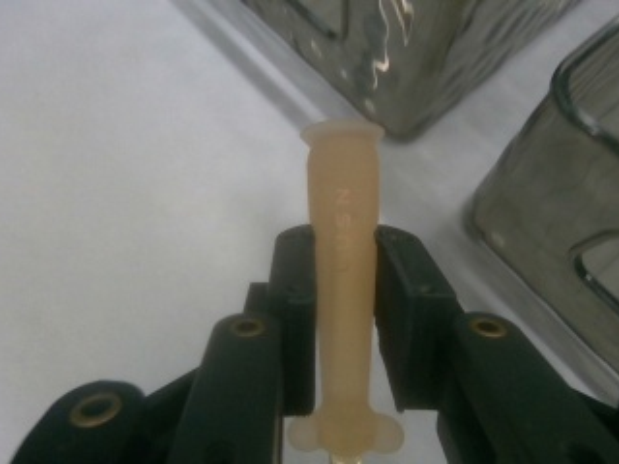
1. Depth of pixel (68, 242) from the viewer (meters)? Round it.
0.17m.
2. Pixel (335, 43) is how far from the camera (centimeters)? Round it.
15cm.
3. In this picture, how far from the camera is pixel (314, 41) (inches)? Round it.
6in.
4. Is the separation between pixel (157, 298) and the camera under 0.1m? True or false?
False.
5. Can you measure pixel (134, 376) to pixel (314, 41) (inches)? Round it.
6in.
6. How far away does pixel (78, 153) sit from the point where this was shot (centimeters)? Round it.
18cm.
